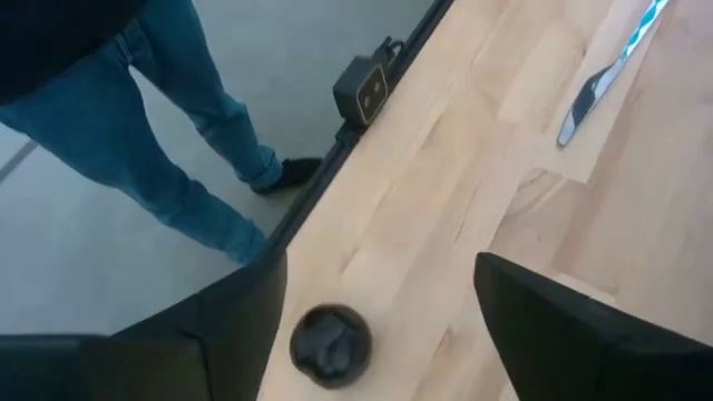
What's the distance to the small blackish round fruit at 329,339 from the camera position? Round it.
Around 24 centimeters.
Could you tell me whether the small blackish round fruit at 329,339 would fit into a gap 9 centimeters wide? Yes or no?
Yes.
